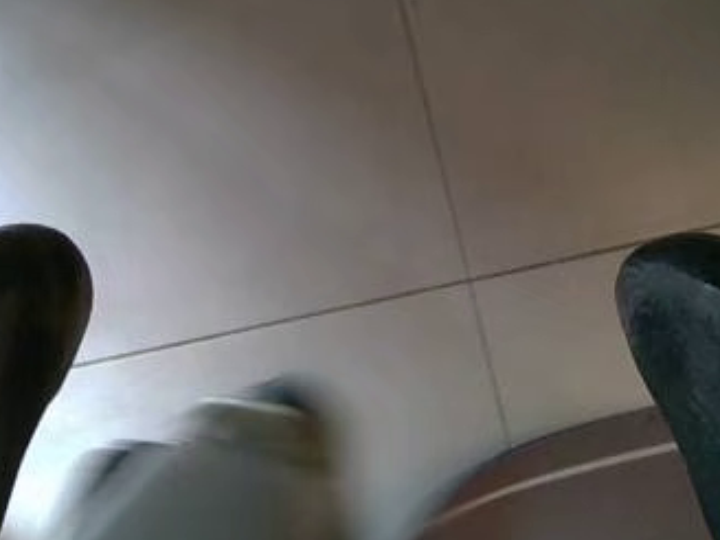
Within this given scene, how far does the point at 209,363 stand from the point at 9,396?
1.819 ft

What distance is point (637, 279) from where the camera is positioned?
10.2 cm

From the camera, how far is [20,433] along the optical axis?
86 mm

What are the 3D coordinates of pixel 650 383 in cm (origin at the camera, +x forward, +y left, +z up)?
(10.3, -3.2, -1.2)

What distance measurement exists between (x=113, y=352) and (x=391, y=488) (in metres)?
0.217

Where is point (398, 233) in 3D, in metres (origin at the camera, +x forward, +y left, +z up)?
(0.629, -0.027, 0.026)

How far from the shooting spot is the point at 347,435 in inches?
24.96

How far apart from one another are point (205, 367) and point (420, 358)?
152mm

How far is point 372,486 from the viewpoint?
0.635 metres

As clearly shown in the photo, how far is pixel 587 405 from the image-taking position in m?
0.641

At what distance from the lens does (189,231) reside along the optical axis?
62.3 centimetres

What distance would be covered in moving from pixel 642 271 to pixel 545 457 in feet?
1.817

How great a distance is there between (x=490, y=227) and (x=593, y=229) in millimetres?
72

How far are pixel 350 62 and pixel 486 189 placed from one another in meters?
0.133

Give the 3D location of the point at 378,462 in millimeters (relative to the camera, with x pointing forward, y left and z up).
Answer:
(636, -12, -132)

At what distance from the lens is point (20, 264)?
0.085m

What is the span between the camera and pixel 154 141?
61.9cm

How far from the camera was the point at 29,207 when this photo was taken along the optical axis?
0.616 m
